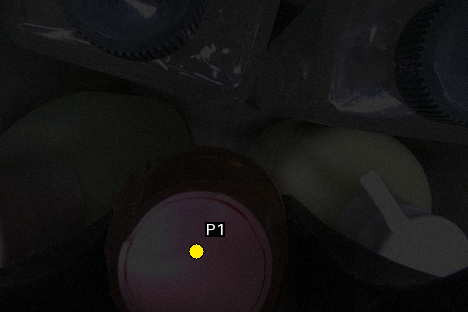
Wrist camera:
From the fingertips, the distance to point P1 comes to 3 inches.
